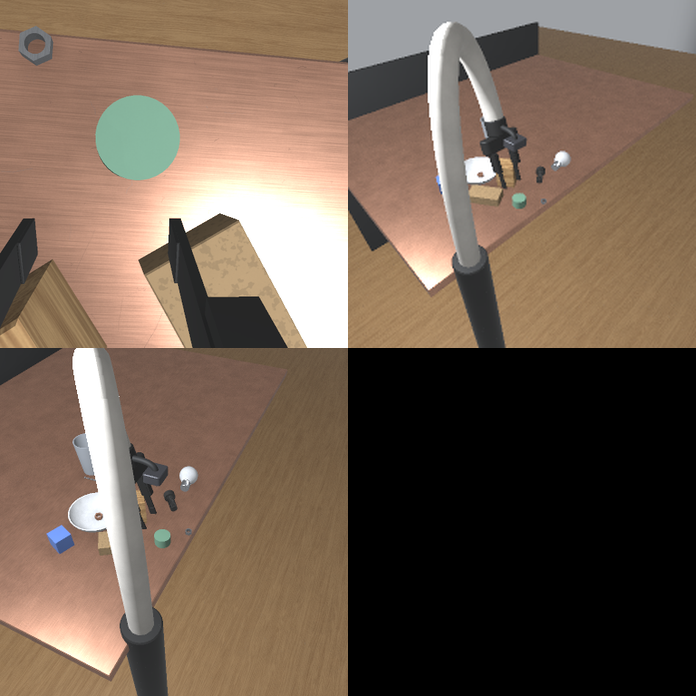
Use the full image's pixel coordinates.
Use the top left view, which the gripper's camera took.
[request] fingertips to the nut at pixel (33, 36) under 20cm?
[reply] yep
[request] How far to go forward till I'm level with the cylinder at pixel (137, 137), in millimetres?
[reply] 32mm
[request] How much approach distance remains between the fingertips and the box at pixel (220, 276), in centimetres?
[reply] 1.1cm
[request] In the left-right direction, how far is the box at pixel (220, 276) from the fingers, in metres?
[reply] 0.055m right
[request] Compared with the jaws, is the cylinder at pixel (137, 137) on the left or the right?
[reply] right
